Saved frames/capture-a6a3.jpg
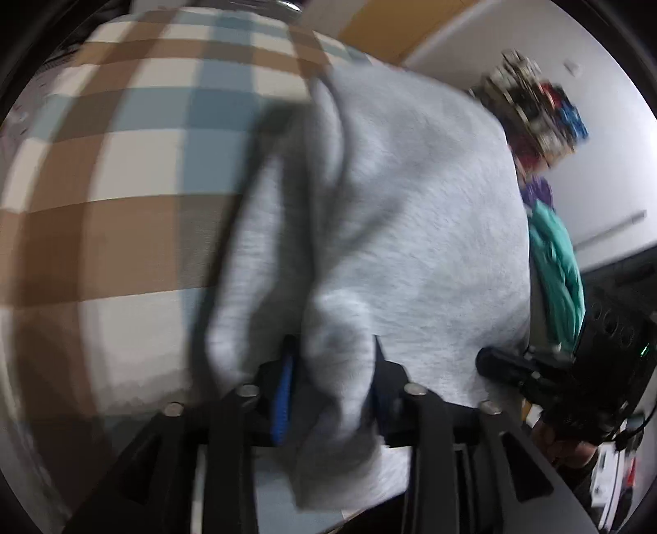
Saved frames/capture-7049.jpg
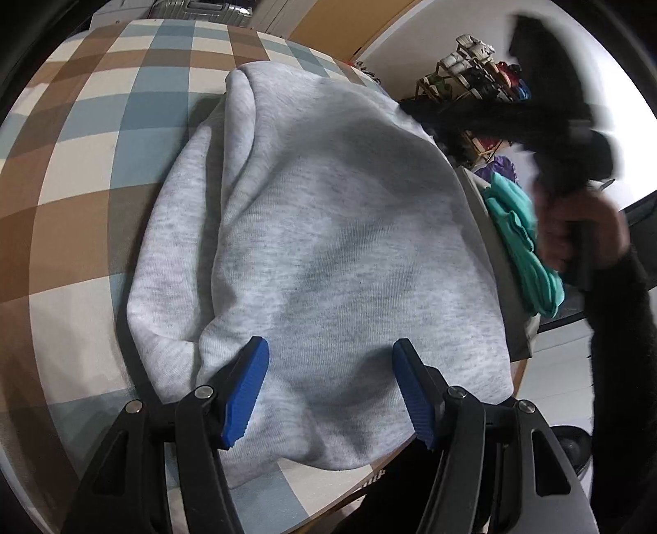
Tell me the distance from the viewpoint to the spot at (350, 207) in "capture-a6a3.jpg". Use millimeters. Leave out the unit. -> 103
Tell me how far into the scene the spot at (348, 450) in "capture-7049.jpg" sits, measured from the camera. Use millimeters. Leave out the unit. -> 104
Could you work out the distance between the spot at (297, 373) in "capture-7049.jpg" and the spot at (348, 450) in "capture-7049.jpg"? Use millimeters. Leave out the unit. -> 48
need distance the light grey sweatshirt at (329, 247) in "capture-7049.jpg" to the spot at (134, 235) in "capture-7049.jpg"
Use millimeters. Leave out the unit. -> 113
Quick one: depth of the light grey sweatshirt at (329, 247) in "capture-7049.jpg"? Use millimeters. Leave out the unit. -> 128
